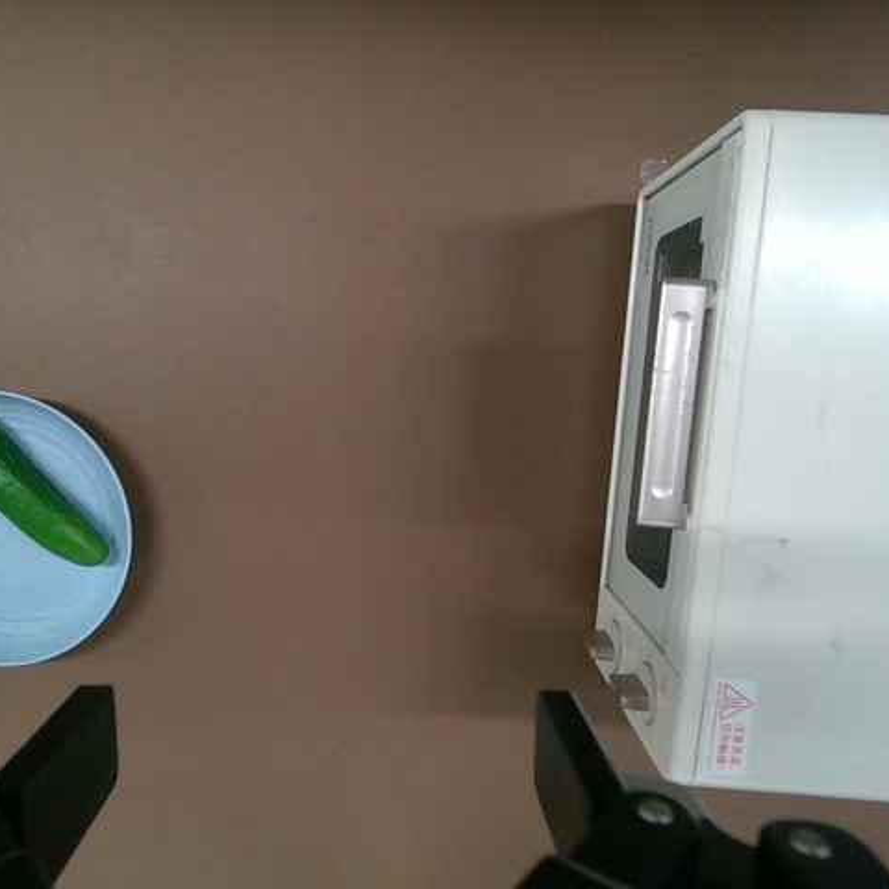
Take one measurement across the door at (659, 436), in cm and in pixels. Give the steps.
Actual size ~ 28.5 cm
Edges: (639, 622), (689, 170)
Apparent size = sqrt((689 - 639)**2 + (622 - 170)**2) = 455 px
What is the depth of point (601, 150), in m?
0.548
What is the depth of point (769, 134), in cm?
35.0
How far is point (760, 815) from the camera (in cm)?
60.8
